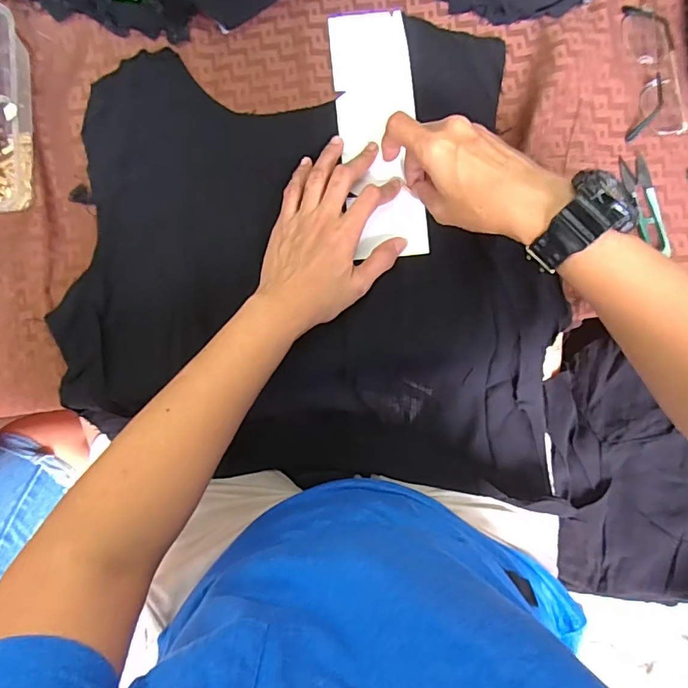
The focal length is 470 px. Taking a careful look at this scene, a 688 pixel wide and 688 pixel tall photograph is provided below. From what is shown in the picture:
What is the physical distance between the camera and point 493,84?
0.435 meters

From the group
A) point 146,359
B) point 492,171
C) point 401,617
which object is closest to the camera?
point 401,617

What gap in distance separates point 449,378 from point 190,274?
26.8 cm

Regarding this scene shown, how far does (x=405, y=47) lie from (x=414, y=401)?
0.348 meters

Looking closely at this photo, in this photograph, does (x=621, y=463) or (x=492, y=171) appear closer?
(x=492, y=171)

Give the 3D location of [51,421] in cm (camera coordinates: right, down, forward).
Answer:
(-38.8, 10.3, 61.8)

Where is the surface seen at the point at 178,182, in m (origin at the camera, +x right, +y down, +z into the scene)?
(-0.150, -0.146, 0.422)

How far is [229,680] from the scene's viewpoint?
0.233 meters

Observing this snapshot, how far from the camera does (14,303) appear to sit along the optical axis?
0.396 meters

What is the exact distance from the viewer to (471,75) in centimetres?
43.5

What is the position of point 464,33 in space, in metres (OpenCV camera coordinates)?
(0.114, -0.295, 0.443)

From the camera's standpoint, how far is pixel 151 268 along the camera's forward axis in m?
0.404

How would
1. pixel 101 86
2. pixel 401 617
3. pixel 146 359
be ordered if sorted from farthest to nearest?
pixel 101 86 → pixel 146 359 → pixel 401 617

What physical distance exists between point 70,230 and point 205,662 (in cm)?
36.6

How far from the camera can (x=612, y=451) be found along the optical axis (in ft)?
1.671

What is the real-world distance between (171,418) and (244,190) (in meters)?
0.226

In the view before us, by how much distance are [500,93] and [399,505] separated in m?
0.399

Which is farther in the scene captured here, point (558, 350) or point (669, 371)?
point (558, 350)

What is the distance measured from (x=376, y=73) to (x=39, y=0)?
0.310m

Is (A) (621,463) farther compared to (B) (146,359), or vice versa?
(A) (621,463)

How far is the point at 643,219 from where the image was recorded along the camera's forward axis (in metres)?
0.429

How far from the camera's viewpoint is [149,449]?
0.986 feet

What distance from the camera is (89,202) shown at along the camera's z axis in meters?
0.424
